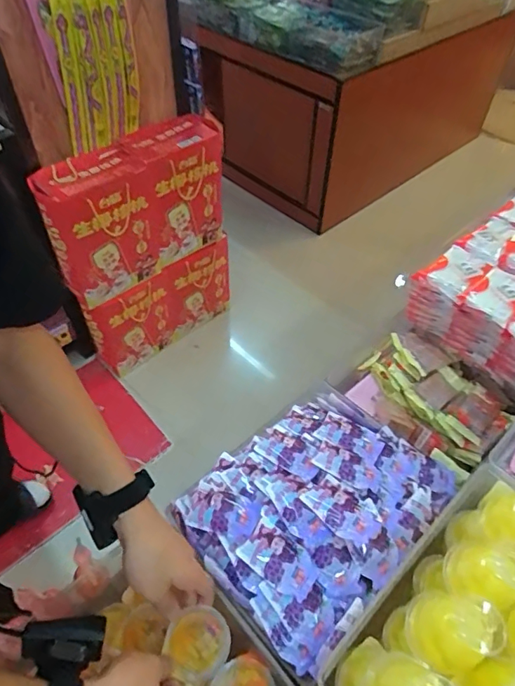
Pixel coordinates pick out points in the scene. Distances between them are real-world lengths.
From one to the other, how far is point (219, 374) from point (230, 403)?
0.125 m

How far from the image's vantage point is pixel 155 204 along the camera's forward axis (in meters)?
1.411

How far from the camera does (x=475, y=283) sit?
28.12 inches

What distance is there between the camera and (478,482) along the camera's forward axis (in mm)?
559

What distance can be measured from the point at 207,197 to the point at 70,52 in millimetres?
550

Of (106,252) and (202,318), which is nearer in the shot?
(106,252)

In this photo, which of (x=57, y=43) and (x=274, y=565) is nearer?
(x=274, y=565)

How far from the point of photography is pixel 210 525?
55.2 cm

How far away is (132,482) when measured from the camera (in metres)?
0.481

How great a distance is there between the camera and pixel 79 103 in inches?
47.77

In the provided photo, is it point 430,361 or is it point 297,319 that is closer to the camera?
point 430,361

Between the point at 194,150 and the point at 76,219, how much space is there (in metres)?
0.408

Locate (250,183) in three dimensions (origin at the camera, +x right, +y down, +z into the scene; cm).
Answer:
(-3.6, -86.1, 258.1)

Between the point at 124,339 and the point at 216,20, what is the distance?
1.673 m

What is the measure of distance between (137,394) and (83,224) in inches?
27.55

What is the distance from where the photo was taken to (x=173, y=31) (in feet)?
4.491

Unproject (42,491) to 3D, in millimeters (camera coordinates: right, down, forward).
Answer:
(-638, 440, 1420)

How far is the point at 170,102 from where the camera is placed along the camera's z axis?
1437mm

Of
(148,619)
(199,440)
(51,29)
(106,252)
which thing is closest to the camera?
(148,619)

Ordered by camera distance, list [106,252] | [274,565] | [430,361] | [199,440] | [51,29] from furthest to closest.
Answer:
[199,440]
[106,252]
[51,29]
[430,361]
[274,565]

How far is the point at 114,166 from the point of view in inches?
51.59

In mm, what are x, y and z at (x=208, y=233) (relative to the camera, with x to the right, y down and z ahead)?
(-171, -376, 1649)

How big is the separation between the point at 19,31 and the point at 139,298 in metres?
0.767
